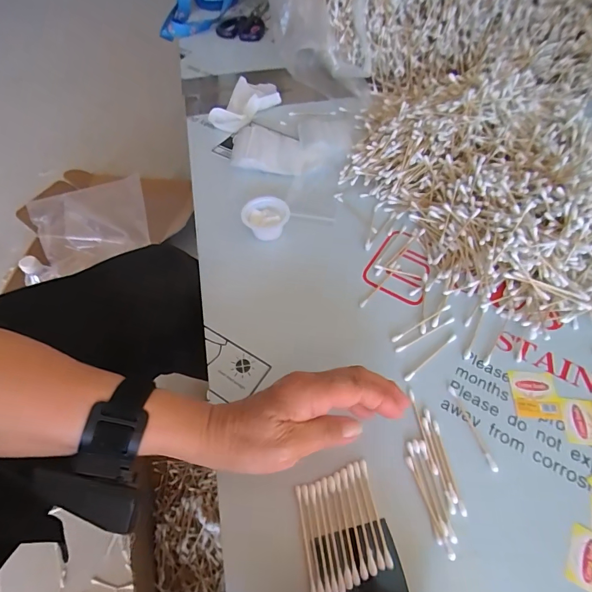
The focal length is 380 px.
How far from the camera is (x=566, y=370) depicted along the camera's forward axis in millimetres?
357

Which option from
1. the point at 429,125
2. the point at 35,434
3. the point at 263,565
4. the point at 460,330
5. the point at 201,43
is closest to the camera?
the point at 35,434

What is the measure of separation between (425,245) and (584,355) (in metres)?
0.19

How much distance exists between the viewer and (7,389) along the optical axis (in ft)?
0.74

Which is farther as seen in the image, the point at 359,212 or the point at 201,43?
the point at 201,43

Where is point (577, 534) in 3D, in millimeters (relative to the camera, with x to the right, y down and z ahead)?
(209, 178, 285)

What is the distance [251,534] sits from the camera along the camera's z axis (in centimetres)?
31.9

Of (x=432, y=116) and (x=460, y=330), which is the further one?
(x=432, y=116)

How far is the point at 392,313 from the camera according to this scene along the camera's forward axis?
15.43 inches

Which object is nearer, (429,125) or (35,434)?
(35,434)

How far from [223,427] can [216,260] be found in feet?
0.77

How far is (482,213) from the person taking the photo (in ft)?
1.34

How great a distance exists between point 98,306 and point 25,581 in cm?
56.4

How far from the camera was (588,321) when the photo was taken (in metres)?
0.38

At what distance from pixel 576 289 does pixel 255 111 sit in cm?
48.5

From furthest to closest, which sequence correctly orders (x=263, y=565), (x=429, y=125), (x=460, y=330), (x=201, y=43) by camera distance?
(x=201, y=43), (x=429, y=125), (x=460, y=330), (x=263, y=565)

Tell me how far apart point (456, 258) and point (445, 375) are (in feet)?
0.45

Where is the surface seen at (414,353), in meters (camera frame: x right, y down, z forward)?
(0.113, 0.055, 0.367)

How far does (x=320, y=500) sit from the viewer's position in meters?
0.30

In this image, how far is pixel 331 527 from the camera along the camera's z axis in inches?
11.41

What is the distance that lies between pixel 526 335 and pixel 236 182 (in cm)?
37.7

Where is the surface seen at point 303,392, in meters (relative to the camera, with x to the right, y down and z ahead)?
(0.005, 0.064, 0.255)

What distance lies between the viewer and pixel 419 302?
0.40 m
